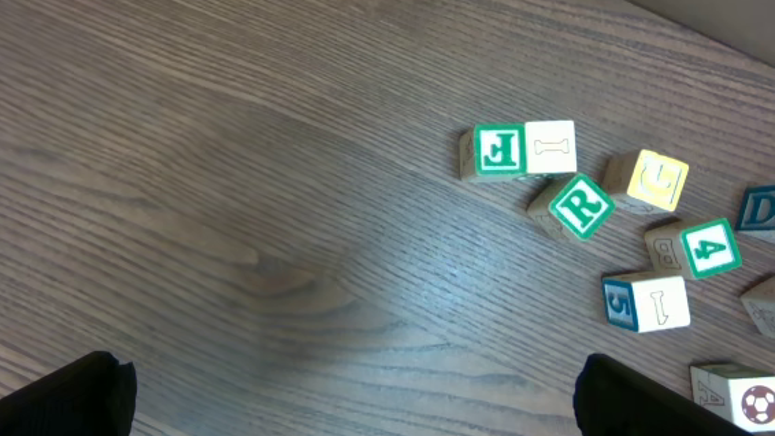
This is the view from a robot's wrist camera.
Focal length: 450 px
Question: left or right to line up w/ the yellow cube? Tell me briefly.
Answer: Going by the photo, right.

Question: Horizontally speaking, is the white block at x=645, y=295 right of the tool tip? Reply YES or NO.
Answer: YES.

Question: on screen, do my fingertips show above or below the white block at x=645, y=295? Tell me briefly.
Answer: In the picture, the fingertips are below the white block at x=645, y=295.

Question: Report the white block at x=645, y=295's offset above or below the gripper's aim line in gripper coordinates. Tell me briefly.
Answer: The gripper should go 77 mm down.

